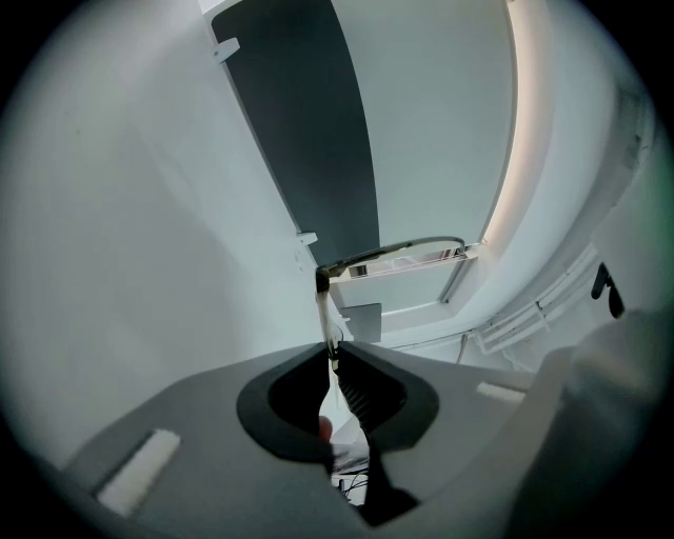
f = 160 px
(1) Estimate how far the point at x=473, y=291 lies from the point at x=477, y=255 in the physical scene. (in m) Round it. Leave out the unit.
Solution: 0.29
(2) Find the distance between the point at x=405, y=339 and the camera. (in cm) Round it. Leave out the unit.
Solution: 164
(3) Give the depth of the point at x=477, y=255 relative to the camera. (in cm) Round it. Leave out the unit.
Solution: 85
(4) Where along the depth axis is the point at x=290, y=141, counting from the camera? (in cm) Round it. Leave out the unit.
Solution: 29
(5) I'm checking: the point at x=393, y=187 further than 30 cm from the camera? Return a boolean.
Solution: True
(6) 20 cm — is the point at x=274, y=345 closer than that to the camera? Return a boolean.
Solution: False
